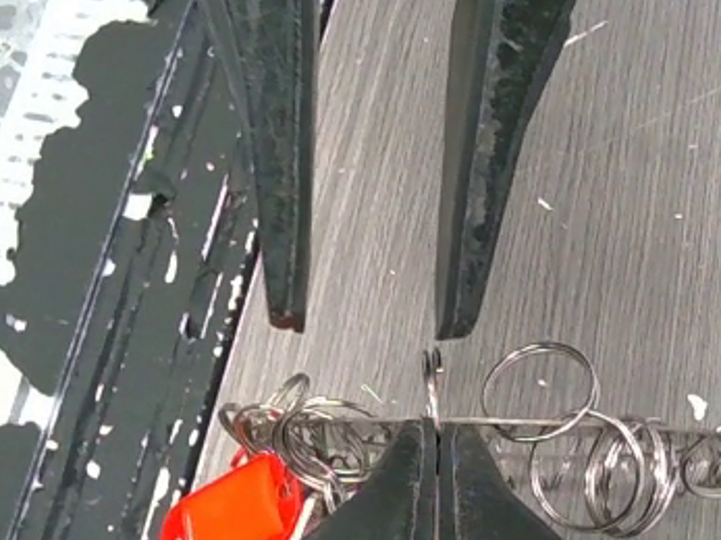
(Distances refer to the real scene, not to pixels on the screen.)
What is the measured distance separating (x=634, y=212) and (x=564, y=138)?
46mm

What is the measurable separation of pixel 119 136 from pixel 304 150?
0.277 metres

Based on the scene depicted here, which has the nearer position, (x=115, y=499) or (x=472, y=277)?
(x=472, y=277)

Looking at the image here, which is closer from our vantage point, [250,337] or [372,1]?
[250,337]

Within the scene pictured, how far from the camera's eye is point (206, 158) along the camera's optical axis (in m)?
0.375

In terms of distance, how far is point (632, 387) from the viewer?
1.042ft

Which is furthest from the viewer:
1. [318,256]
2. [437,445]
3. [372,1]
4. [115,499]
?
[372,1]

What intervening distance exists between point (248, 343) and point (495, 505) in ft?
0.828

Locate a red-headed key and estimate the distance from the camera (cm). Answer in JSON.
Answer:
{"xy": [233, 511], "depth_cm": 18.4}

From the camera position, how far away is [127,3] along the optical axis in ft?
1.336

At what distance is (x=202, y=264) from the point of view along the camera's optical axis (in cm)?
35.8

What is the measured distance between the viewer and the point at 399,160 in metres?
0.365

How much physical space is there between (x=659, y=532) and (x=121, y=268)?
24.6cm

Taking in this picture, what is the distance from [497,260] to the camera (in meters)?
0.344

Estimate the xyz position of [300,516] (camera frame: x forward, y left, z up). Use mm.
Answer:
(179, 13, -54)

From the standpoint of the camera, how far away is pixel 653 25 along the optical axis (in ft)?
1.232

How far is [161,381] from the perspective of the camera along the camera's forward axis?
341mm

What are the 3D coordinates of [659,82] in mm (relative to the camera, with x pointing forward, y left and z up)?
(365, -135, 85)
